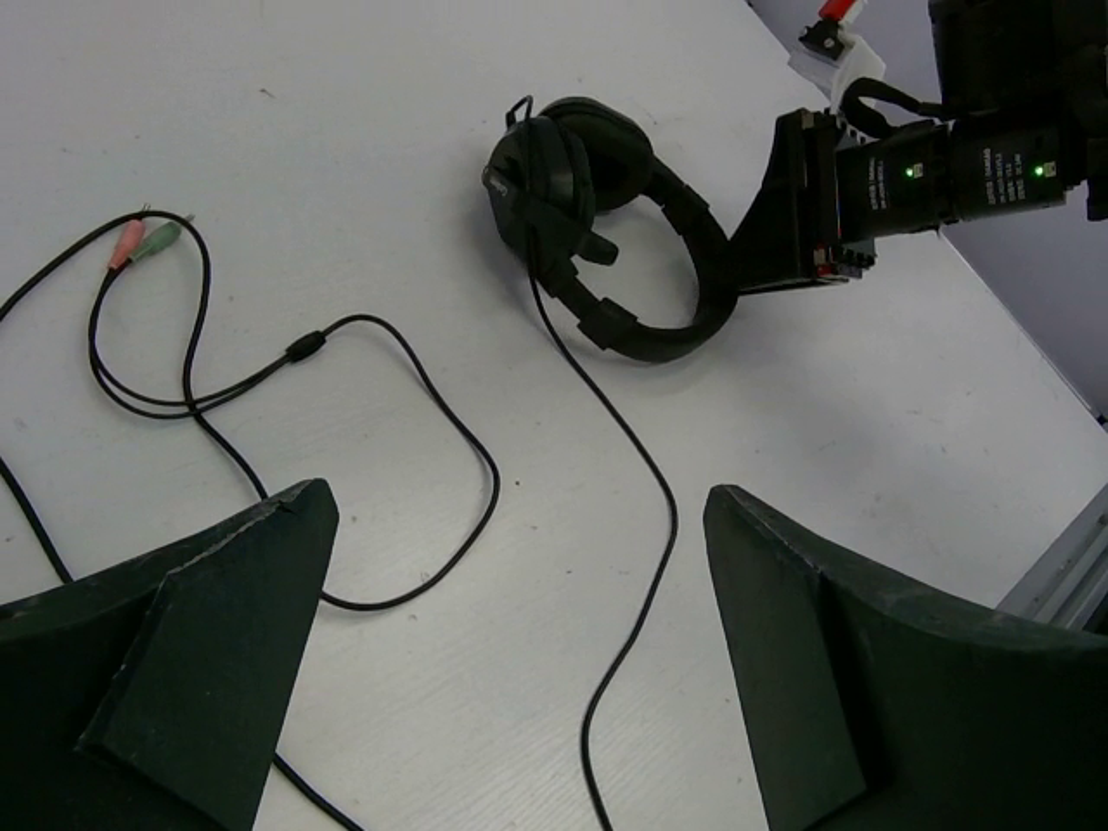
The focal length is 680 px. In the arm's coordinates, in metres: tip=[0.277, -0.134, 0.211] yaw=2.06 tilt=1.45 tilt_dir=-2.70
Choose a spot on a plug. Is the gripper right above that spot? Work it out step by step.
Plug: pixel (146, 246)
Where the gripper would land: (368, 672)
Gap right in the image: about -0.145 m
Gap up in the image: about 0.197 m
Image right, in the arm's axes = (cos(yaw), sin(yaw)) = (cos(2.06), sin(2.06)) = (-0.470, 0.883)
Image up, in the arm's axes = (-sin(yaw), cos(yaw)) = (-0.883, -0.470)
Move = gap right * image right + gap up * image up = -0.145 * (-0.470, 0.883) + 0.197 * (-0.883, -0.470) = (-0.106, -0.221) m
Goal = tip + move = (0.277, -0.134) + (-0.106, -0.221) = (0.171, -0.355) m
Length of the move = sqrt((-0.106)^2 + (-0.221)^2) = 0.245 m
Lined up (within 0.02 m)? 0.245 >= 0.02, so no
